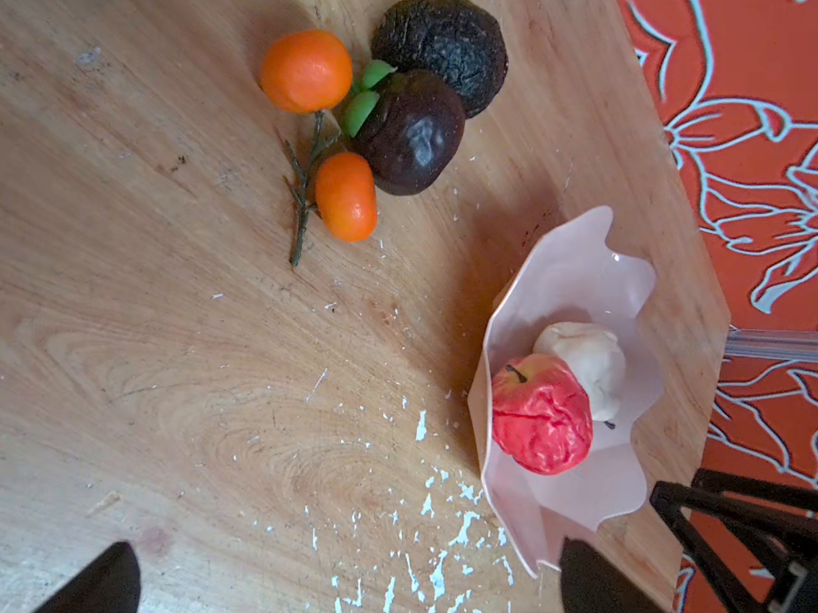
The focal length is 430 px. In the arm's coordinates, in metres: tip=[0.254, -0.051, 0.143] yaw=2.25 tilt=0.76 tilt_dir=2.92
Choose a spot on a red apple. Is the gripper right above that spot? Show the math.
Red apple: pixel (539, 400)
Where the gripper would land: (170, 429)
Error right in the picture ≈ 0.222 m
Error up in the picture ≈ -0.006 m (as if seen from straight overhead; perspective puts the point's pixel above the landing spot)
Picture right, in the arm's axes = (cos(yaw), sin(yaw)) = (cos(2.25), sin(2.25)) = (-0.628, 0.778)
Picture up, in the arm's axes = (-sin(yaw), cos(yaw)) = (-0.778, -0.628)
Move = error right × picture right + error up × picture up = 0.222 × (-0.628, 0.778) + (-0.006) × (-0.778, -0.628) = (-0.135, 0.176) m
Target = tip + move = (0.254, -0.051) + (-0.135, 0.176) = (0.119, 0.125) m
Distance to move = √((-0.135)² + 0.176²) = 0.222 m
Lined up (within 0.02 m)? 0.222 ≥ 0.02, so no
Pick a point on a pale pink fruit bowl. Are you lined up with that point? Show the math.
Pale pink fruit bowl: pixel (574, 282)
Where the gripper would land: (170, 429)
Error right in the picture ≈ 0.314 m
Error up in the picture ≈ 0.072 m
Picture right, in the arm's axes = (cos(yaw), sin(yaw)) = (cos(2.25), sin(2.25)) = (-0.628, 0.778)
Picture up, in the arm's axes = (-sin(yaw), cos(yaw)) = (-0.778, -0.628)
Move = error right × picture right + error up × picture up = 0.314 × (-0.628, 0.778) + 0.072 × (-0.778, -0.628) = (-0.253, 0.199) m
Target = tip + move = (0.254, -0.051) + (-0.253, 0.199) = (0.001, 0.148) m
Distance to move = √((-0.253)² + 0.199²) = 0.322 m
Lined up (within 0.02 m)? 0.322 ≥ 0.02, so no
